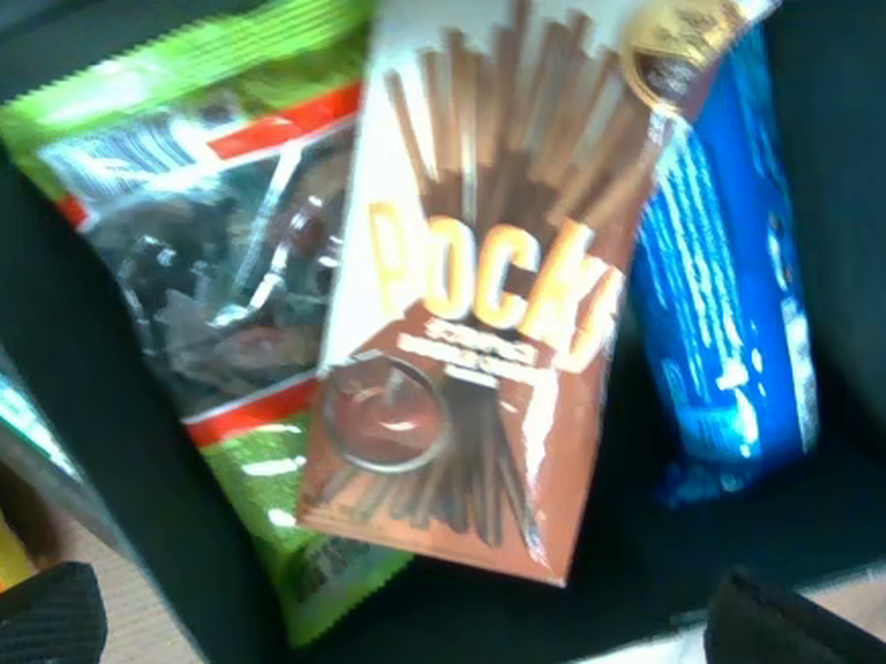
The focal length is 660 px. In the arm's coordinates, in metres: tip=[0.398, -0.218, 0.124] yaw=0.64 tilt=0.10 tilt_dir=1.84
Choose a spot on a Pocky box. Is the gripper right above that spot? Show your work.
Pocky box: pixel (531, 100)
Spot straight below the gripper: (384, 407)
Gap right in the picture: about 0.029 m
Gap up in the picture: about 0.069 m
Picture right, in the arm's axes = (cos(yaw), sin(yaw)) = (cos(0.64), sin(0.64)) = (0.802, 0.597)
Picture up, in the arm's axes = (-sin(yaw), cos(yaw)) = (-0.597, 0.802)
Move = gap right * picture right + gap up * picture up = 0.029 * (0.802, 0.597) + 0.069 * (-0.597, 0.802) = (-0.018, 0.073) m
Goal = tip + move = (0.398, -0.218) + (-0.018, 0.073) = (0.380, -0.145) m
Length of the move = sqrt((-0.018)^2 + 0.073^2) = 0.075 m
Lined up (within 0.02 m)? 0.075 >= 0.02, so no
